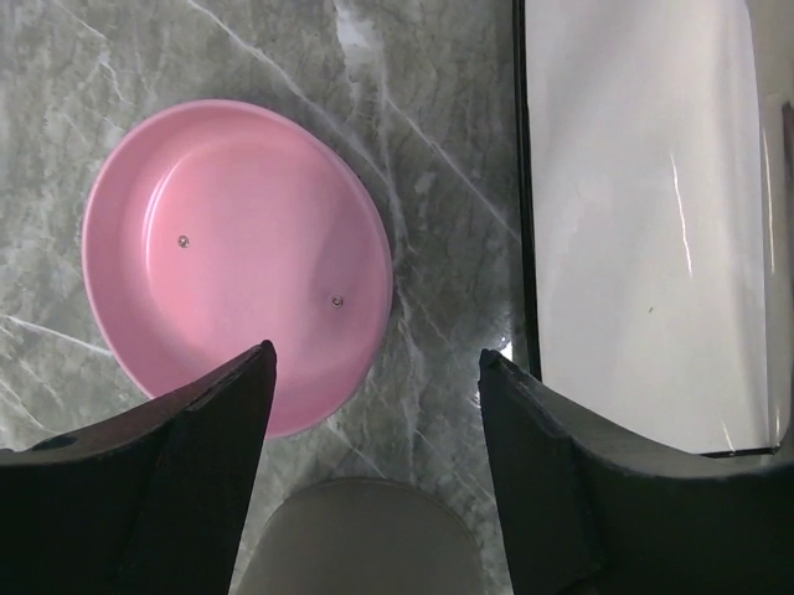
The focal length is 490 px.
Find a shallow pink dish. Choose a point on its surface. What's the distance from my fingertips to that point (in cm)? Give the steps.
Where the fingertips would meet: at (376, 358), depth ≈ 14.9 cm
Shallow pink dish: at (232, 236), depth ≈ 18.1 cm
Forward = object depth − fingertip depth = 18.1 − 14.9 = 3.2 cm
Right of the fingertips ≈ -5.5 cm
Down from the fingertips ≈ -4.2 cm
Straight-line distance = √(forward² + right² + down²) = √(3.2² + (-5.5)² + (-4.2)²) = 7.6 cm
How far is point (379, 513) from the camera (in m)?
0.192
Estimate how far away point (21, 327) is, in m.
0.201
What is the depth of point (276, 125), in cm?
14.6
